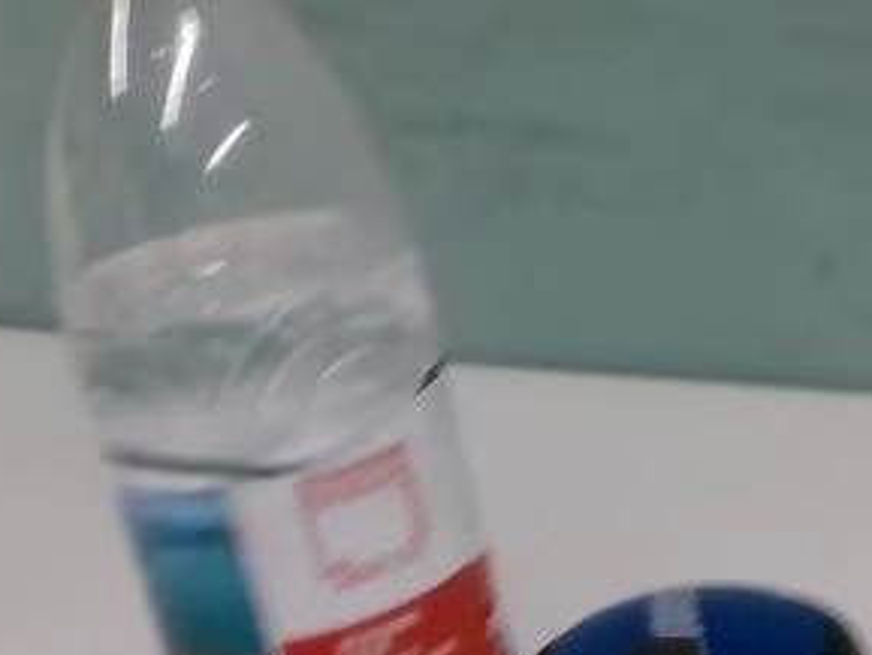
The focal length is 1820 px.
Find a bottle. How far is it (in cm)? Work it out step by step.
Pixel: (267, 478)
Endpoints: (111, 471), (445, 390)
Size in the image = sqrt((445 - 111)^2 + (471 - 390)^2) = 344 px
Real size: about 6.0 cm
Distance from the camera = focal length * real size / size in the image = 1820 * 6.0 / 344 = 31.7 cm
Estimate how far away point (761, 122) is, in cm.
62.4
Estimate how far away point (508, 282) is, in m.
0.722
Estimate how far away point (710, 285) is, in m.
0.665
